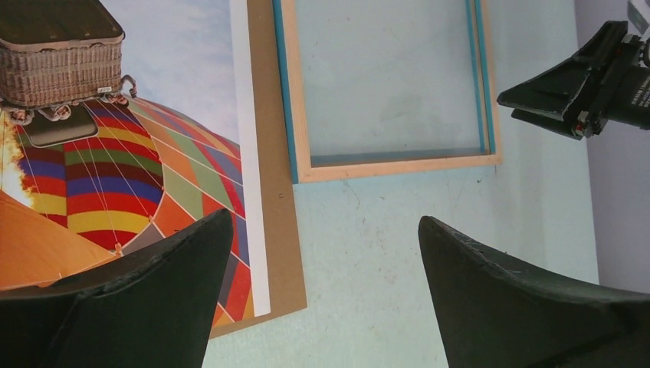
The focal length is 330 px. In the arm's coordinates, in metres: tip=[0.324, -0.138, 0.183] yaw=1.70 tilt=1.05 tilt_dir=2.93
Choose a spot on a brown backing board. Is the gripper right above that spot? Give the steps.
Brown backing board: pixel (283, 257)
Where the gripper would land: (230, 219)
Gap right in the picture ≈ 0.052 m
Gap up in the picture ≈ -0.037 m
Picture right, in the arm's axes = (cos(yaw), sin(yaw)) = (cos(1.70), sin(1.70)) = (-0.129, 0.992)
Picture up, in the arm's axes = (-sin(yaw), cos(yaw)) = (-0.992, -0.129)
Move = gap right · picture right + gap up · picture up = 0.052 · (-0.129, 0.992) + (-0.037) · (-0.992, -0.129) = (0.030, 0.056) m
Target = tip + move = (0.324, -0.138) + (0.030, 0.056) = (0.354, -0.082) m
Distance to move = √(0.030² + 0.056²) = 0.064 m
Lined up (within 0.02 m)? 0.064 ≥ 0.02, so no
